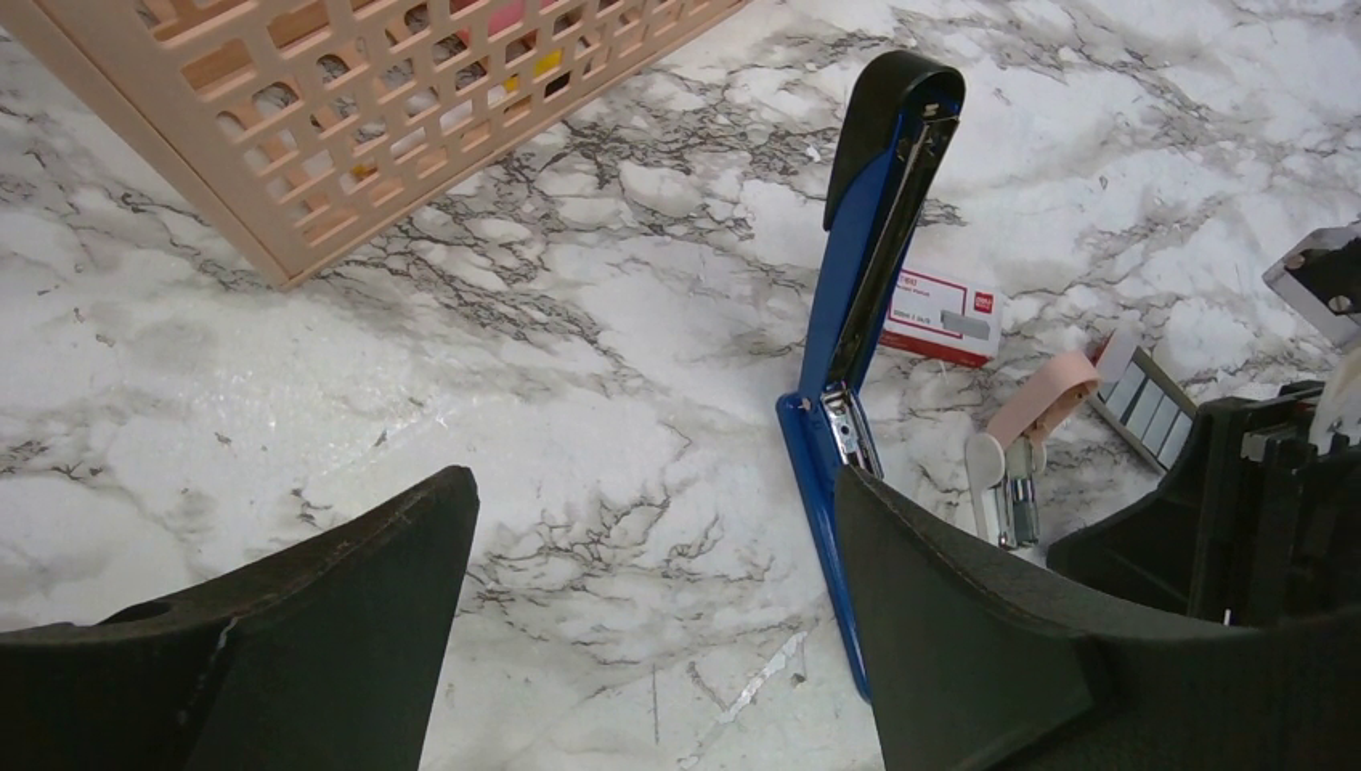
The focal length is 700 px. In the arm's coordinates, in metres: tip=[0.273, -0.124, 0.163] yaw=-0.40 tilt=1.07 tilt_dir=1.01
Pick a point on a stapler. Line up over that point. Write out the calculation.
Stapler: at (904, 105)
Where the gripper would land: (565, 498)
Gap right in the image ≈ 0.077 m
Gap up in the image ≈ 0.110 m
Image right, in the arm's axes = (cos(yaw), sin(yaw)) = (cos(-0.40), sin(-0.40)) = (0.921, -0.389)
Image up, in the arm's axes = (-sin(yaw), cos(yaw)) = (0.389, 0.921)
Move = gap right × image right + gap up × image up = 0.077 × (0.921, -0.389) + 0.110 × (0.389, 0.921) = (0.114, 0.071) m
New position = tip + move = (0.273, -0.124) + (0.114, 0.071) = (0.387, -0.053) m
Distance to move = √(0.114² + 0.071²) = 0.134 m
Lined up before the move (within 0.02 m)? 0.134 ≥ 0.02, so no
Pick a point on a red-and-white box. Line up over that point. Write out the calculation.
Red-and-white box: at (942, 325)
Where the gripper would land: (565, 498)
Gap right in the image ≈ 0.177 m
Gap up in the image ≈ 0.084 m
Image right, in the arm's axes = (cos(yaw), sin(yaw)) = (cos(-0.40), sin(-0.40)) = (0.921, -0.389)
Image up, in the arm's axes = (-sin(yaw), cos(yaw)) = (0.389, 0.921)
Move = gap right × image right + gap up × image up = 0.177 × (0.921, -0.389) + 0.084 × (0.389, 0.921) = (0.196, 0.009) m
New position = tip + move = (0.273, -0.124) + (0.196, 0.009) = (0.469, -0.115) m
Distance to move = √(0.196² + 0.009²) = 0.196 m
Lined up before the move (within 0.02 m)? 0.196 ≥ 0.02, so no
